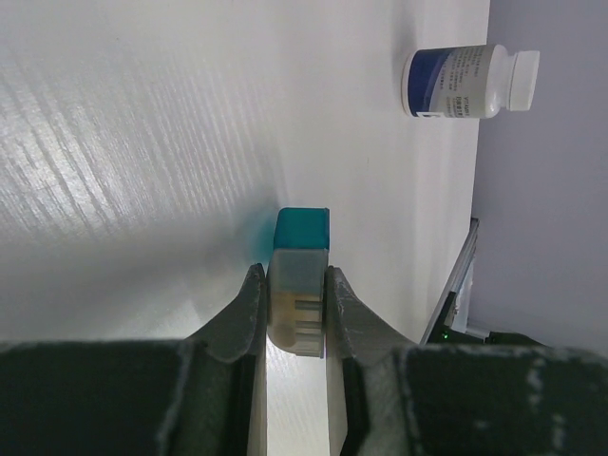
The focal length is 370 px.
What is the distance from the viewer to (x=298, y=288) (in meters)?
0.13

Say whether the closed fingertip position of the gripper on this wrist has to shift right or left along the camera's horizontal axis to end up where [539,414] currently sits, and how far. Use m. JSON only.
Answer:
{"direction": "right", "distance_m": 0.021}

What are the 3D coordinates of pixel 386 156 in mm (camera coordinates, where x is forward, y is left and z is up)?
(281, -60, 57)

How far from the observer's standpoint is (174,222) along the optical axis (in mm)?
127

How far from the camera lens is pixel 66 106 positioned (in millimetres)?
93

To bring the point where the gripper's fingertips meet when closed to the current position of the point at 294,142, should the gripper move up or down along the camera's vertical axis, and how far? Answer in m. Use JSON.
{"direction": "up", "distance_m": 0.060}

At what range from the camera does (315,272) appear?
0.14 metres

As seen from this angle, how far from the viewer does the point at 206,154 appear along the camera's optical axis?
0.13 metres

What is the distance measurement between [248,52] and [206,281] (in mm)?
90

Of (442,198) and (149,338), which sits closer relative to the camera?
(149,338)

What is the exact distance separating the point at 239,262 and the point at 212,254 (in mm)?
18

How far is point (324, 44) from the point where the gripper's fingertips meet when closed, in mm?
117

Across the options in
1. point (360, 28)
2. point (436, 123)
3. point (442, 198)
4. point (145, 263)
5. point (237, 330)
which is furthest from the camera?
point (442, 198)

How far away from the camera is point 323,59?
18.7 centimetres

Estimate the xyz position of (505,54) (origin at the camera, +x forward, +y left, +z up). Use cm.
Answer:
(25.7, -13.9, 12.3)

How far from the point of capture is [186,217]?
13.1cm

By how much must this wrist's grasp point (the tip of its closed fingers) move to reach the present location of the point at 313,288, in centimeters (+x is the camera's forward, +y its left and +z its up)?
(-1.7, -0.4, -0.3)

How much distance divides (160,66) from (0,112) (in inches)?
1.77

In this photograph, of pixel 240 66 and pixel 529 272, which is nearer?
pixel 240 66

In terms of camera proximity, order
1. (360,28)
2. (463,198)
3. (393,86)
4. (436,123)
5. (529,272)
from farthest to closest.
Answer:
(529,272), (463,198), (436,123), (393,86), (360,28)

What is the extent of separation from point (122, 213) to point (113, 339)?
40 mm

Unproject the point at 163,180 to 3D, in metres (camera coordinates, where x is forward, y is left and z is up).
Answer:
(0.121, 0.047, 0.016)

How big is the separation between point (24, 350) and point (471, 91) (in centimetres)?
28.8

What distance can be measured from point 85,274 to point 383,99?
218mm

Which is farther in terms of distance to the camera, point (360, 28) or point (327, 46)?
point (360, 28)

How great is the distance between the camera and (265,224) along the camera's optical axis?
0.17 m

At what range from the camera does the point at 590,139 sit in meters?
0.59
